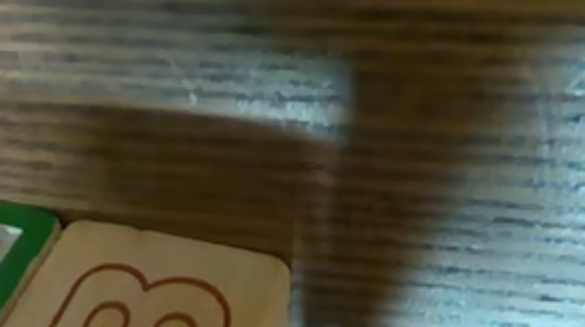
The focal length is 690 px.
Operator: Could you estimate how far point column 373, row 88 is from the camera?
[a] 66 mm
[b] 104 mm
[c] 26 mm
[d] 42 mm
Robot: a
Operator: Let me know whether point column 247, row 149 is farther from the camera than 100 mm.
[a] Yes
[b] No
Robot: b
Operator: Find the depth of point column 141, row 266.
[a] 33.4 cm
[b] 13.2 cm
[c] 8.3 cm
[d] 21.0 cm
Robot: c
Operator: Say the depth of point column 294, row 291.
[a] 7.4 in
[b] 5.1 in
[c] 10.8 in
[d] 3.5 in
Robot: d
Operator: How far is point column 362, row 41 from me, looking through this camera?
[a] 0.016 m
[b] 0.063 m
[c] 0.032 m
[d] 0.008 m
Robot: b
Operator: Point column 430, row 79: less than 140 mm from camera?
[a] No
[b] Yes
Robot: b
